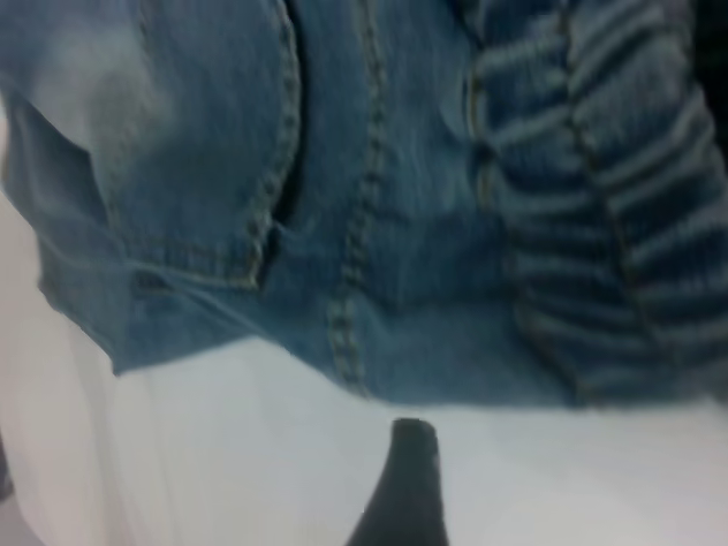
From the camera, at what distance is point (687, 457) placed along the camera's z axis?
6.97 inches

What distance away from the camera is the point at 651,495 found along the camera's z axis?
0.187 m

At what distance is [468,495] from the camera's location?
24.4cm

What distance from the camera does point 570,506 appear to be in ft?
0.688

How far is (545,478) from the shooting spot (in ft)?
0.706

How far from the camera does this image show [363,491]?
0.959 feet

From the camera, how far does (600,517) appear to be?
0.202 meters

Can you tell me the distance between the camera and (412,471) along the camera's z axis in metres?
0.104

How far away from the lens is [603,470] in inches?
7.79
